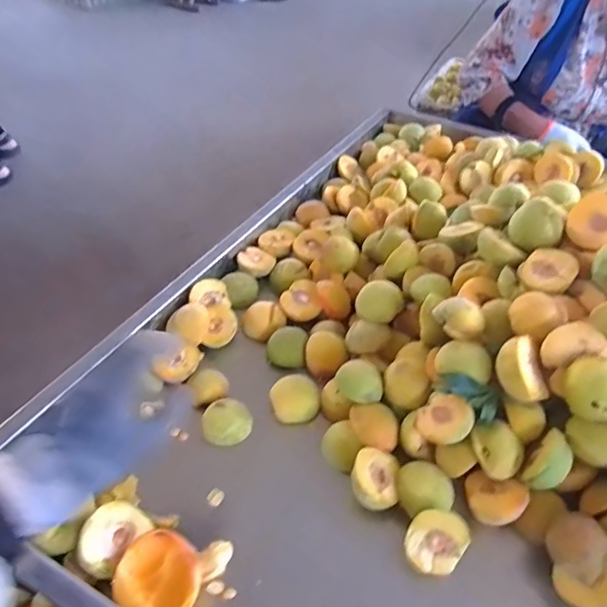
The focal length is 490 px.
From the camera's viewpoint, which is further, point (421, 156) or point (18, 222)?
point (18, 222)

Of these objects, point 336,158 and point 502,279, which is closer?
point 502,279

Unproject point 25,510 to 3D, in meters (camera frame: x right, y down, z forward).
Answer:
(-0.182, 0.136, 0.330)

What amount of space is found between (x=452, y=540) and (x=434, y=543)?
0.058 feet

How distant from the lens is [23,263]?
1701 mm

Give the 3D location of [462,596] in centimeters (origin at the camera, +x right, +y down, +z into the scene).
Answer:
(15.1, 27.9, 44.9)

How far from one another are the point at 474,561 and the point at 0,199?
167.2cm

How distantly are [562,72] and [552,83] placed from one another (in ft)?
0.084

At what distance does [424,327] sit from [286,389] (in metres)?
0.177

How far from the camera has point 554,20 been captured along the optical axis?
0.986 meters

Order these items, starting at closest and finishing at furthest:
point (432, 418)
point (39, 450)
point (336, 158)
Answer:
1. point (39, 450)
2. point (432, 418)
3. point (336, 158)

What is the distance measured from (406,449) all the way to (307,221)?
1.525ft

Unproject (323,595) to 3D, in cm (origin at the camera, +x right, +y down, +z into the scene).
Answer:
(2.2, 31.0, 51.1)

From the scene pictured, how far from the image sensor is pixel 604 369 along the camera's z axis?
1.418ft

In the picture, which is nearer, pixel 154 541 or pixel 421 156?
pixel 154 541

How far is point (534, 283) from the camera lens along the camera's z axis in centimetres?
52.6

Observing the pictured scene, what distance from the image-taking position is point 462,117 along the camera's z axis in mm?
1188

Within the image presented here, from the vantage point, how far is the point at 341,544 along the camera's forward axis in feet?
1.705

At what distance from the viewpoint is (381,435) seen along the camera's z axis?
0.527 m

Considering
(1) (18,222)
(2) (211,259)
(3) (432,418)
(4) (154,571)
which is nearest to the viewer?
(4) (154,571)

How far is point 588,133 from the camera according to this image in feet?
3.630

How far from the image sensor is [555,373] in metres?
0.469

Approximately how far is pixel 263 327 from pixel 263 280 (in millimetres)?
118
